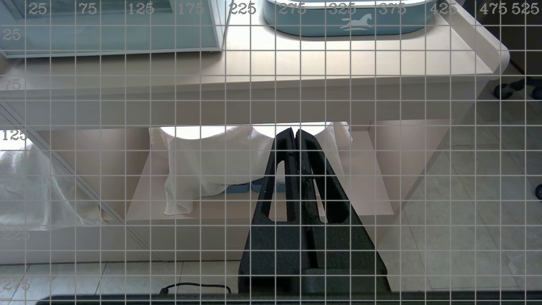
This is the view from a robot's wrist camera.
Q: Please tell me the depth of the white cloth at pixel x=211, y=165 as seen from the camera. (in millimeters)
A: 768 mm.
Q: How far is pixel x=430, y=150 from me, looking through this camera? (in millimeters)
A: 612 mm.
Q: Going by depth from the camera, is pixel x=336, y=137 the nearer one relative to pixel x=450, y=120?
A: No.
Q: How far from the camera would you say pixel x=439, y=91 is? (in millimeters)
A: 462 mm.
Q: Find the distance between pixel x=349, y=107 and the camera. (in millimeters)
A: 486 mm.
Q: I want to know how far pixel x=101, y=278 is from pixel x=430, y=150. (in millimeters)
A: 1283 mm.
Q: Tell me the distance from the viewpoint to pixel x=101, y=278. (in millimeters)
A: 1121 mm.
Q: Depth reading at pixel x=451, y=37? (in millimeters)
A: 497 mm.
